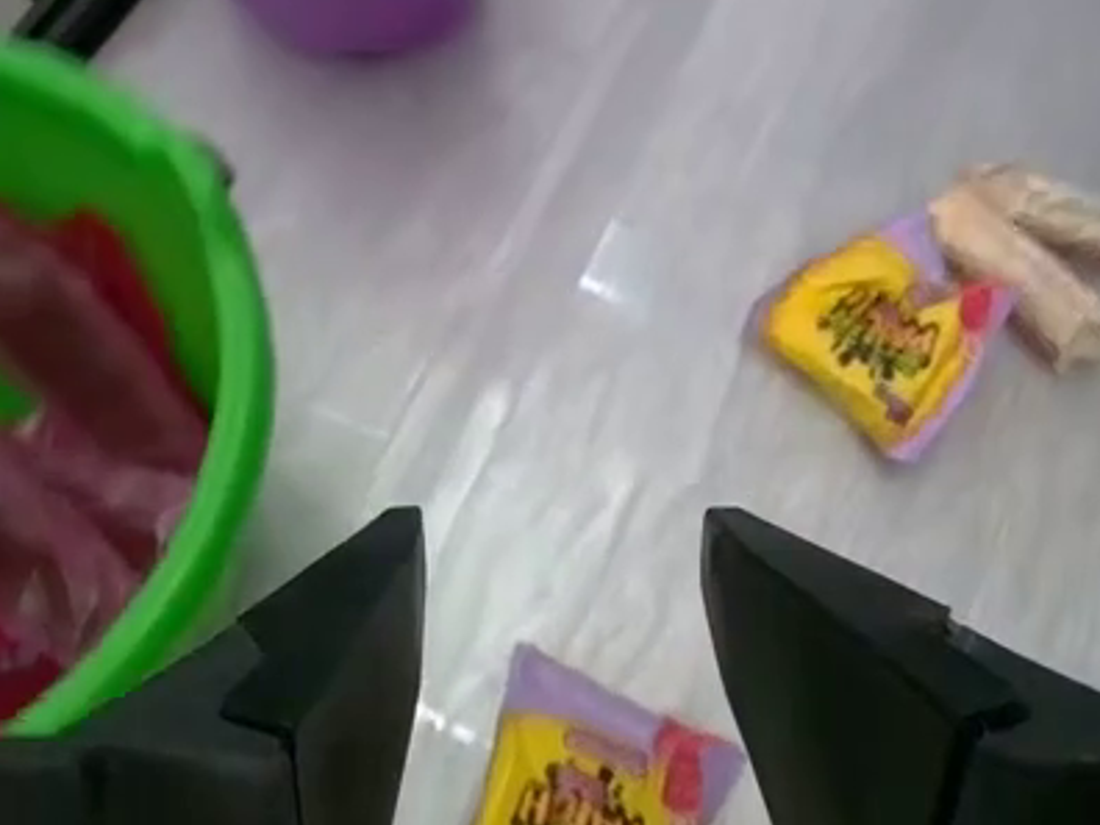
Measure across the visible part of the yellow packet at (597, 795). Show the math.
Actual size ≈ 6.6 cm
Edge pixels: (490, 769), (711, 824)
Size in pixels = √((711 − 490)² + (824 − 769)²) = 228 px
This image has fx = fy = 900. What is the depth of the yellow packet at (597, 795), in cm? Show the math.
Distance from the camera = focal length × actual size / size in pixels = 900 × 6.6 / 228 = 26.1 cm
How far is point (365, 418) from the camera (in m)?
0.306
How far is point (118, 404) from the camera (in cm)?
25.8
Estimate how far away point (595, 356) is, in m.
0.319
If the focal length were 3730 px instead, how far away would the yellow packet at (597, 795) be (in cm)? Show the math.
Distance from the camera = focal length × actual size / size in pixels = 3730 × 6.6 / 228 = 108.0 cm
